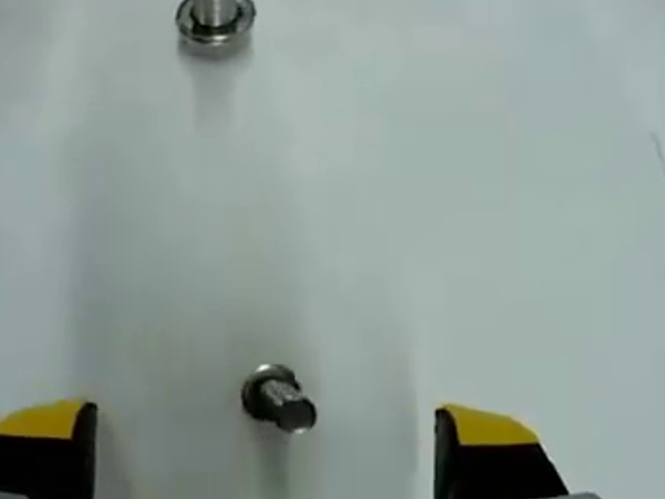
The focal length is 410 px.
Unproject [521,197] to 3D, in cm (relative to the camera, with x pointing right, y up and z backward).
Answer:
(9.5, 2.4, -18.8)

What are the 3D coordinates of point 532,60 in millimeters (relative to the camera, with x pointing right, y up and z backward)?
(136, 117, -223)

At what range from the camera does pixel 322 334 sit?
14.9 centimetres

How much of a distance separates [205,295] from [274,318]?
1.04 inches

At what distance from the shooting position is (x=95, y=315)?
0.425 feet

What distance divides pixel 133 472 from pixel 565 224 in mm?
227

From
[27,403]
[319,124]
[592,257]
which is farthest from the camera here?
[592,257]

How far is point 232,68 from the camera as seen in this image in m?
0.17

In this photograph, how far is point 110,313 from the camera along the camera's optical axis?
13.1 centimetres

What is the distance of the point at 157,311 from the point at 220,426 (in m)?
0.05

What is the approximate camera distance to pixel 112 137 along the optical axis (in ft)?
0.48

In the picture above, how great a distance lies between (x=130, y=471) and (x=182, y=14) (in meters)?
0.19

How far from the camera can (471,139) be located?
189 millimetres

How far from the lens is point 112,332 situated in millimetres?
130

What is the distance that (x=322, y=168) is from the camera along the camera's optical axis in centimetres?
16.5

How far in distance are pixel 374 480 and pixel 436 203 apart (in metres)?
0.12

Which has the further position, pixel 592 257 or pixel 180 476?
pixel 592 257

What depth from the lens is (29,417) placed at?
0.07 meters

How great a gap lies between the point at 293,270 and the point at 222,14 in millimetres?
112

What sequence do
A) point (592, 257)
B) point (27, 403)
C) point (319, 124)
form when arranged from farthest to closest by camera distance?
1. point (592, 257)
2. point (319, 124)
3. point (27, 403)

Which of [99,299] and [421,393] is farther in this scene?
[421,393]

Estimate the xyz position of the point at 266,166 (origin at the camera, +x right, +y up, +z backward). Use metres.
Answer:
(-0.026, 0.033, -0.160)

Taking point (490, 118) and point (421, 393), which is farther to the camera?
point (490, 118)
